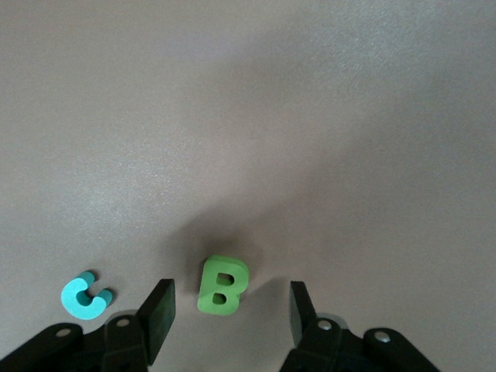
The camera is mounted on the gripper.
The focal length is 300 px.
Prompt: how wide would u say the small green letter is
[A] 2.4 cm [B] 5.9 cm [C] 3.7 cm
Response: [A] 2.4 cm

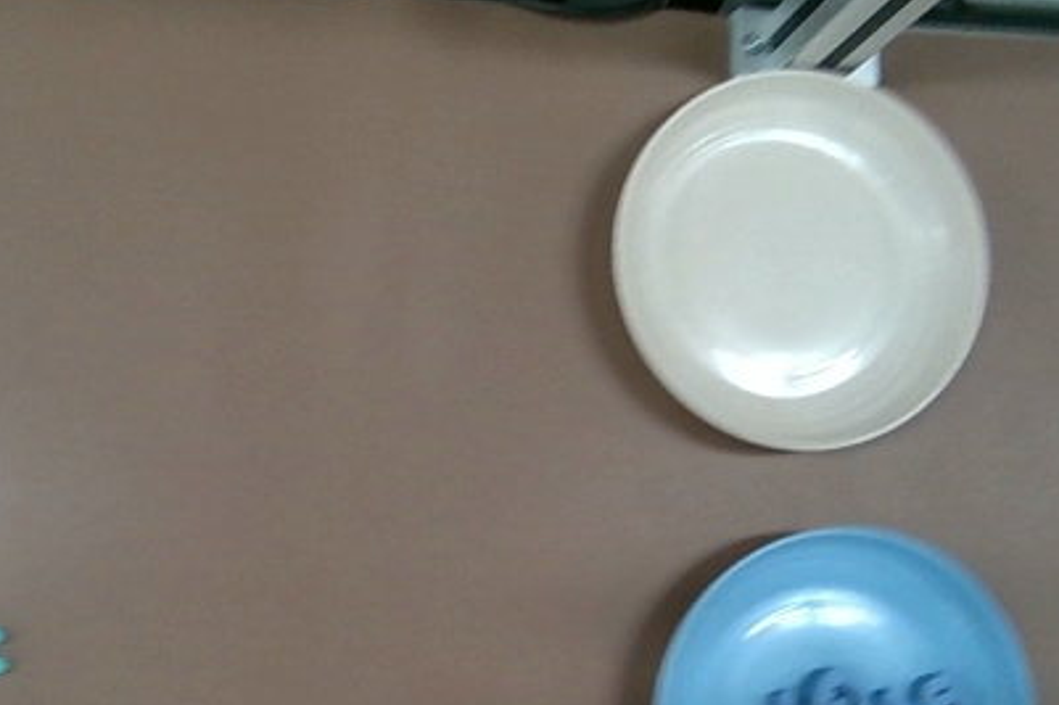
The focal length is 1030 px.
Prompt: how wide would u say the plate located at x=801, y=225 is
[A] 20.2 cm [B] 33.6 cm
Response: [A] 20.2 cm

